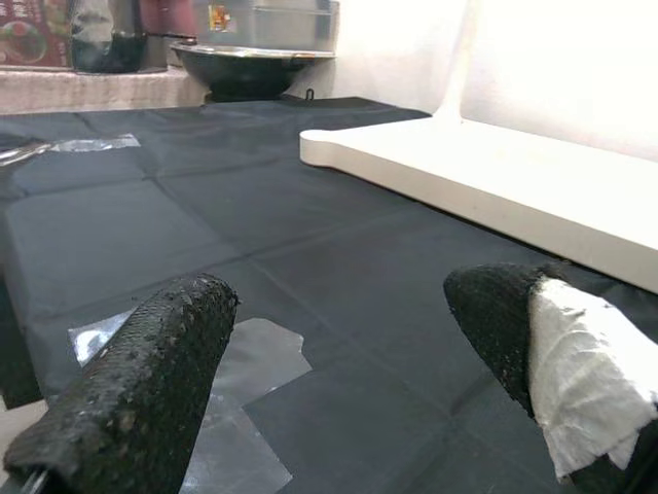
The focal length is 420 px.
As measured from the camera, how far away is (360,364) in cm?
22.9

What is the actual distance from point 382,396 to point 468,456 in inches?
1.85

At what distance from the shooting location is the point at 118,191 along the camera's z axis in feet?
1.33

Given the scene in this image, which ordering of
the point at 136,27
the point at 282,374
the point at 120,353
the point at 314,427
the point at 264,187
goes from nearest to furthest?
the point at 120,353, the point at 314,427, the point at 282,374, the point at 264,187, the point at 136,27

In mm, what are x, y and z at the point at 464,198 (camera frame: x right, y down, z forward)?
(132, -47, 426)

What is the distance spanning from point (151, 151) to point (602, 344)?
0.52 meters

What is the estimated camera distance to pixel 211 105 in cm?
76.9

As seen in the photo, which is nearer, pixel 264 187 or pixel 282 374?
pixel 282 374

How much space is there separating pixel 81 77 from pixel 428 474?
1.17m

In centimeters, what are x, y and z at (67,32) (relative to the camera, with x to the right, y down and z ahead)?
(-62.9, -49.6, 97.8)

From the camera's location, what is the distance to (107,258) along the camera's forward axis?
30.4cm

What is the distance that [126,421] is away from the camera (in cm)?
5.7

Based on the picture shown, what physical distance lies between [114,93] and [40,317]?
1007 mm

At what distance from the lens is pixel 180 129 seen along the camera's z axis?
23.33 inches

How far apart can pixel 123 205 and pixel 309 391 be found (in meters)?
0.27

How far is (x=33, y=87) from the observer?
956 mm

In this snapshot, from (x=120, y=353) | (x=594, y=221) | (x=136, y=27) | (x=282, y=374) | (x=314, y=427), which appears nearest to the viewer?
(x=120, y=353)

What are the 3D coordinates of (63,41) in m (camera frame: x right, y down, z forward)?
(-0.641, -0.476, 0.981)

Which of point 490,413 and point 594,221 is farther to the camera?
point 594,221

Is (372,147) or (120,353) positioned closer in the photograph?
(120,353)

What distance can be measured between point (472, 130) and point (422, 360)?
0.57 metres

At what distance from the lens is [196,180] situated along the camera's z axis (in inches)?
17.83

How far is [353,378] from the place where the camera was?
0.720 feet
